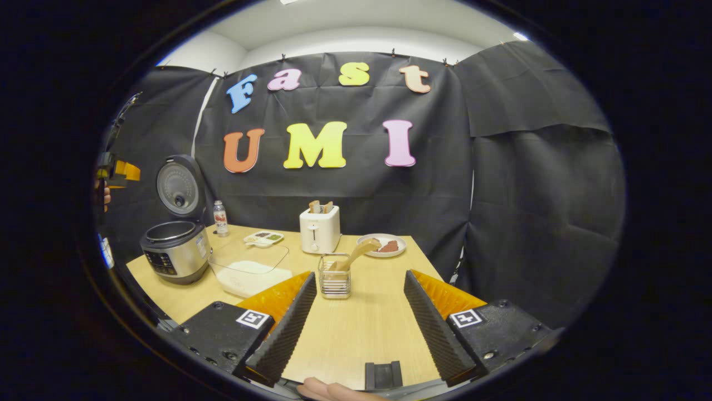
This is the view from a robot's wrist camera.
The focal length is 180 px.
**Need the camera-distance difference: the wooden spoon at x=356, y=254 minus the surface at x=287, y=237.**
-40.7cm.

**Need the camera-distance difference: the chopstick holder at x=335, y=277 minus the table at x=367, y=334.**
13.9cm.

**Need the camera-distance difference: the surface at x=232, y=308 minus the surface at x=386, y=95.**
-84.6cm.

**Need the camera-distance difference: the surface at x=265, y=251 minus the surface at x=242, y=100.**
-26.0cm.

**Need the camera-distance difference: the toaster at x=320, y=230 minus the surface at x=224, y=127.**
-26.2cm.

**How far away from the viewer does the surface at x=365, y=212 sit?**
96.5cm.

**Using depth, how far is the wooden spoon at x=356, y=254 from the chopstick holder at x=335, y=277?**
8.8cm.

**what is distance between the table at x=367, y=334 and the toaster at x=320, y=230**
44.4cm.

